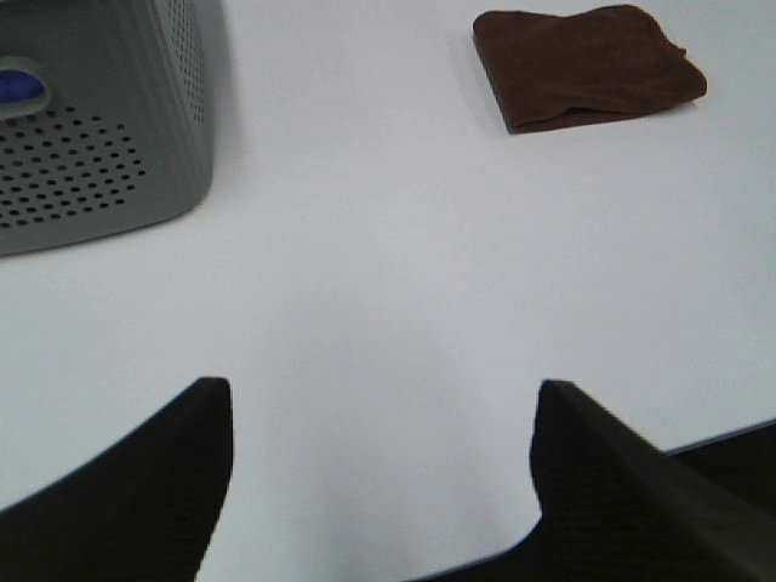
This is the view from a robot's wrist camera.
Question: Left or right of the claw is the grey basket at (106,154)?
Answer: left

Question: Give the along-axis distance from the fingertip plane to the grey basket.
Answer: roughly 11 inches

